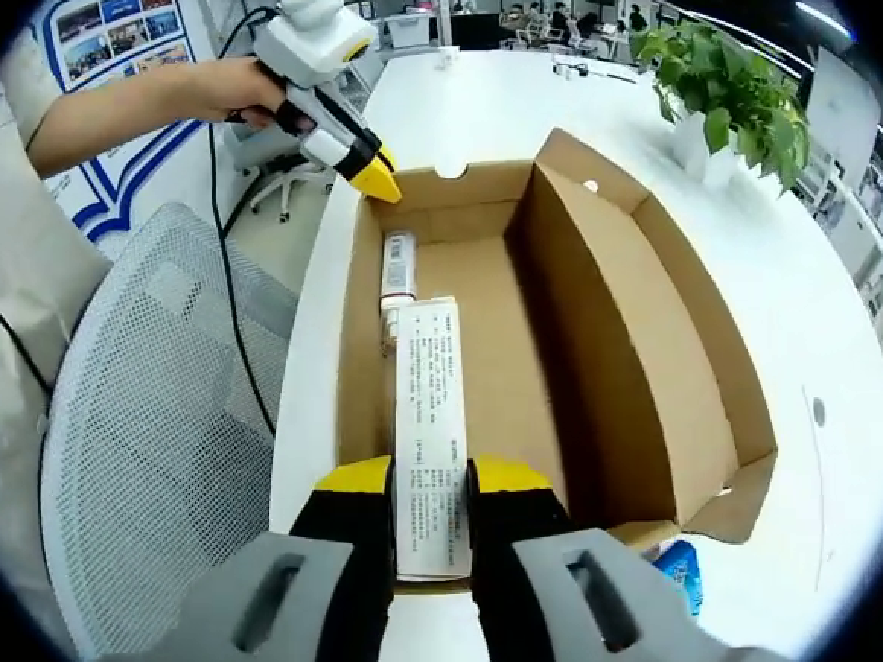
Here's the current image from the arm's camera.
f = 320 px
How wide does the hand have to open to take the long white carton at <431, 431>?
2.7 cm
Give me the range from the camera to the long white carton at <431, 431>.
11.5 cm
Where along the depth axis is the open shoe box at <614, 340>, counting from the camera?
16.5 cm
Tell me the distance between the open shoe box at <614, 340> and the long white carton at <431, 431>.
12.0 cm
